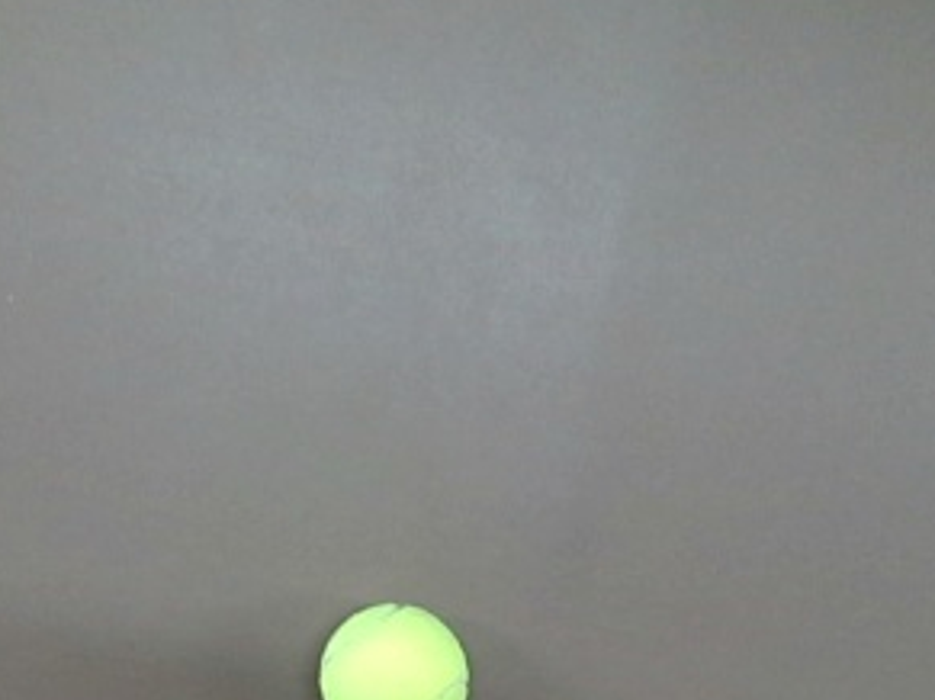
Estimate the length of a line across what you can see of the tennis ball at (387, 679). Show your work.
Physical span: about 6.7 cm
Edges: (316, 679), (470, 679)
Span in the image = 470 - 316 = 154 px
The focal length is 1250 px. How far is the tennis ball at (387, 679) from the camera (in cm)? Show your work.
Depth = focal length * physical span / span in the image = 1250 * 6.7 / 154 = 54.4 cm
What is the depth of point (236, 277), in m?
0.561
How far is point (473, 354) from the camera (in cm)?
56.5
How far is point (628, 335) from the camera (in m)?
0.562
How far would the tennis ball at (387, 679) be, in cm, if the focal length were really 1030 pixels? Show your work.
Depth = focal length * physical span / span in the image = 1030 * 6.7 / 154 = 44.8 cm
